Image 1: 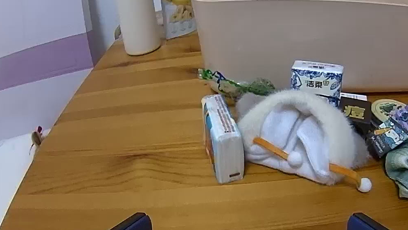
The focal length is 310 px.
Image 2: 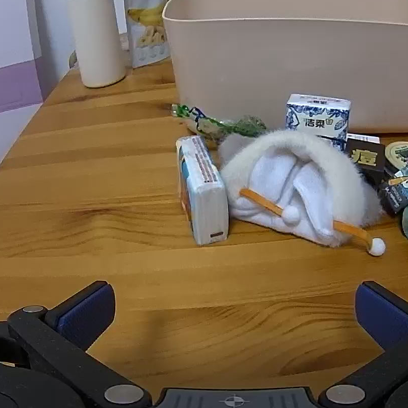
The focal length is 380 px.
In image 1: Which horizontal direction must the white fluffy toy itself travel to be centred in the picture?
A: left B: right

A: left

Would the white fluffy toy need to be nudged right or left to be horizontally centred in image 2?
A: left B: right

A: left

